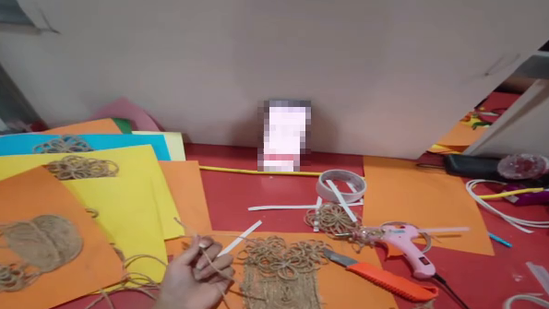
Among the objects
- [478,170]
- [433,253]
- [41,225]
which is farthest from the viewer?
[478,170]

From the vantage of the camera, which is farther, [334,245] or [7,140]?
[7,140]

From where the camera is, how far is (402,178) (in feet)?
1.985

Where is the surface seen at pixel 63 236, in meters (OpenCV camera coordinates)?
(-0.271, 0.135, 0.342)

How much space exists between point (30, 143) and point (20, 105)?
154mm

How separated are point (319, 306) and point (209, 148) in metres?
0.456

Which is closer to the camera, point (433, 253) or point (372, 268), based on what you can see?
point (372, 268)

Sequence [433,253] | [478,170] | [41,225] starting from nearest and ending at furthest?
[41,225]
[433,253]
[478,170]

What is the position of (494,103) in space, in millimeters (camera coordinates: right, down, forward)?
(681, -196, 1001)

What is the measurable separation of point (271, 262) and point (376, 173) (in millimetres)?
357

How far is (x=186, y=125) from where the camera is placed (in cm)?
58.6

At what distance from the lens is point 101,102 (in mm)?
549

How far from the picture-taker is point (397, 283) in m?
0.345

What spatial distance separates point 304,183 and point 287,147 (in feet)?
0.336

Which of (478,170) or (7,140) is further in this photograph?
(478,170)

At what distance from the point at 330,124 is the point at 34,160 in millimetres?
491

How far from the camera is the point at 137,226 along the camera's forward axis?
0.382 metres

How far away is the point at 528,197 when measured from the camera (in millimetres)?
558

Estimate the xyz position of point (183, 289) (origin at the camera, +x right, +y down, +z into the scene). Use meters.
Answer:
(-0.100, 0.191, 0.277)

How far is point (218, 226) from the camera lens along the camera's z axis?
42.8 centimetres

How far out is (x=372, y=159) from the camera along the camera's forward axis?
0.663 meters

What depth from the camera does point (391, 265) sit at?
38.6 centimetres

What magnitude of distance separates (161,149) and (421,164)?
21.66 inches
